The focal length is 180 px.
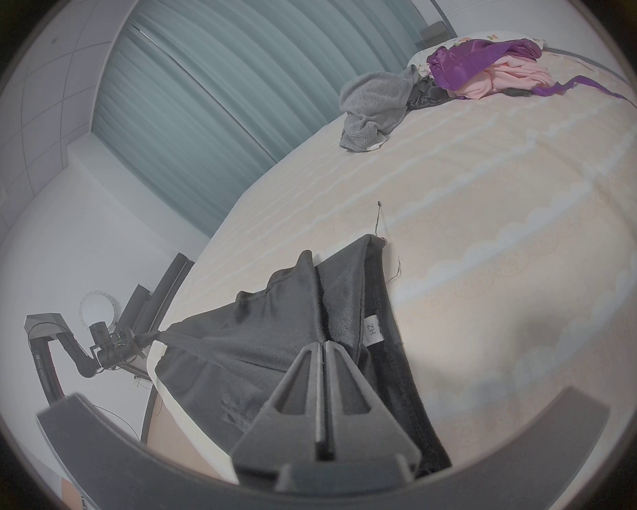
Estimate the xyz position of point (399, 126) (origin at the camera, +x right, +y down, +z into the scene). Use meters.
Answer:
(0.167, -0.266, 0.300)

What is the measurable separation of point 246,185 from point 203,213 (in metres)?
0.83

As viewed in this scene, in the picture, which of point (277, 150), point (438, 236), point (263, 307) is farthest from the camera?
point (277, 150)

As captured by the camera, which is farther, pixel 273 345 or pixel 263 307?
pixel 263 307

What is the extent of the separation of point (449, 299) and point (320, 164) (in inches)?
17.34

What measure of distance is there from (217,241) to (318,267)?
788mm

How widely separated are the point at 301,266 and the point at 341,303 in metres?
0.07

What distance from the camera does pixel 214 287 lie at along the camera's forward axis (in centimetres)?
40.4

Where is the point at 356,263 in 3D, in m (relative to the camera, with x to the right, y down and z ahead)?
(0.029, 0.006, 0.134)

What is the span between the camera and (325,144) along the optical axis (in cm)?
56.3

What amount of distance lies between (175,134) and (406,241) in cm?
221.5

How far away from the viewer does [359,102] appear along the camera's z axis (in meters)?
0.28

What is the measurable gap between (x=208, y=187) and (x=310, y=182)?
1.95 meters

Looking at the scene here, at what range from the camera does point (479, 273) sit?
0.09 meters

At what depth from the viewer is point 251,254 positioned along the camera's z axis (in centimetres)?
36.2

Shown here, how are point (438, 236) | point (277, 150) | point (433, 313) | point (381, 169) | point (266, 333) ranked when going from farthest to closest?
point (277, 150), point (381, 169), point (266, 333), point (438, 236), point (433, 313)

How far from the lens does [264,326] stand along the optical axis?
179 millimetres

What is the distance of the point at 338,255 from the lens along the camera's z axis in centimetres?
15.6

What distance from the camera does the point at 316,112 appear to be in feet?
3.82

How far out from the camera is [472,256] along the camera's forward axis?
0.10m

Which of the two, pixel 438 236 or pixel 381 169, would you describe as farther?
pixel 381 169

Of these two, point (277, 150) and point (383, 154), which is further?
point (277, 150)

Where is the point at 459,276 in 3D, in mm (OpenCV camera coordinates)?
(93, 14, 98)
